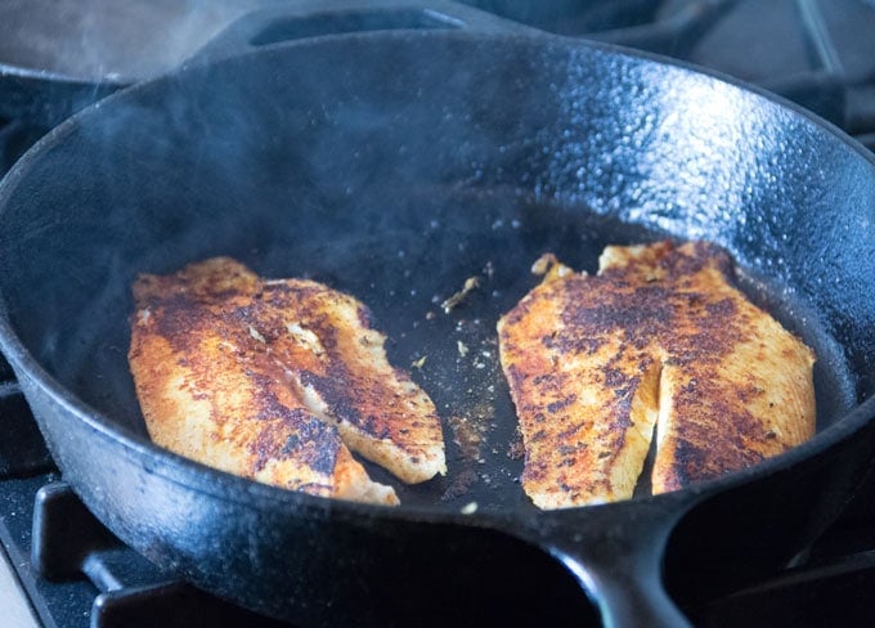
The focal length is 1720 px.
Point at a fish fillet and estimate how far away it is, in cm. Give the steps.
Pixel: (650, 376)
Endpoints: (511, 386), (812, 363)
Size in the image = √((812 - 511)² + (386 - 363)²) = 302 px
True size ≈ 10.0 cm
Depth = focal length · true size / size in the image = 1720 · 10.0 / 302 = 57.0 cm
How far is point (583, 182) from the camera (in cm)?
67.6
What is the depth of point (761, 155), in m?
0.636
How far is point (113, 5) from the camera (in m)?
0.716
